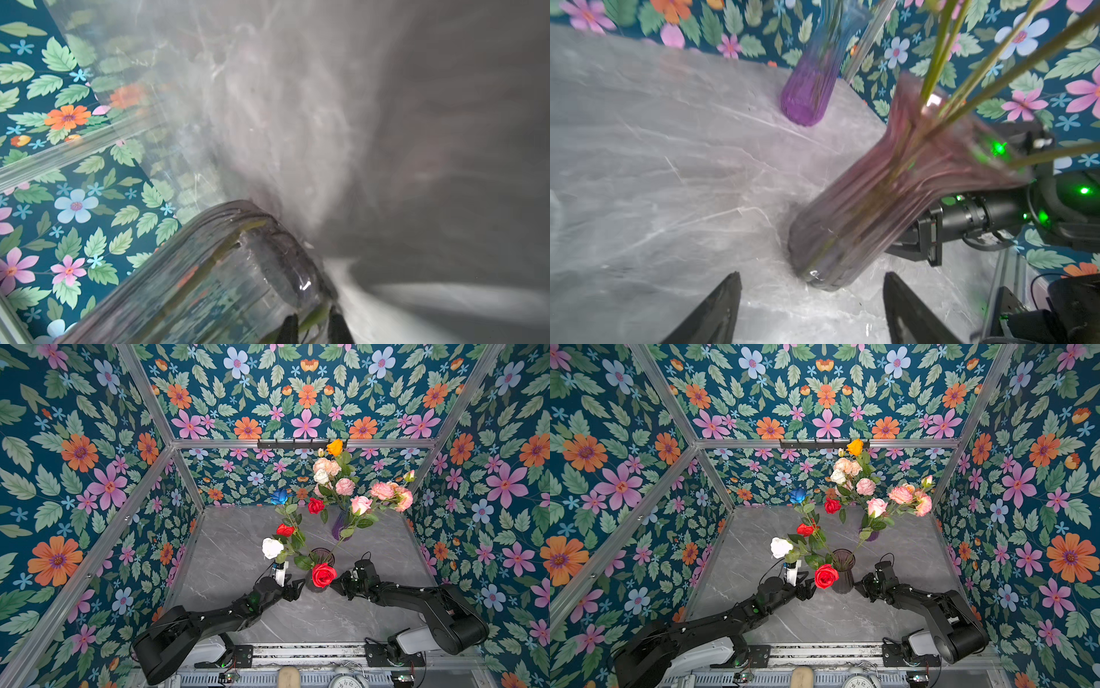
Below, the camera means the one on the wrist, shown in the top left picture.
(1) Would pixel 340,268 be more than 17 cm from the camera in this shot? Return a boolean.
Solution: false
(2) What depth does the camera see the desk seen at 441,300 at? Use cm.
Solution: 6.0 cm
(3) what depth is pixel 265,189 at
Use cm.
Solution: 11.9 cm
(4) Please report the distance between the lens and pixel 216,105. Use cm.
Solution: 11.6 cm
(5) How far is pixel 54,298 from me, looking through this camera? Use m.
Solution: 0.681 m
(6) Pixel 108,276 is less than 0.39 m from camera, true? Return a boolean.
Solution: false
